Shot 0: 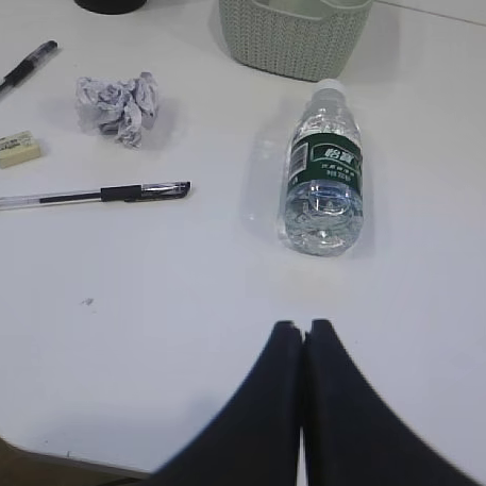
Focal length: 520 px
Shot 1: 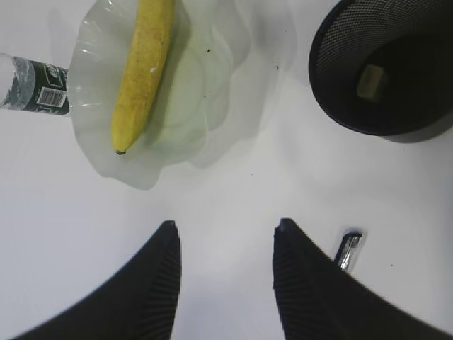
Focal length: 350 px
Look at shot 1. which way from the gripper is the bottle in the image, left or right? left
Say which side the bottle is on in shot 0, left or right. right
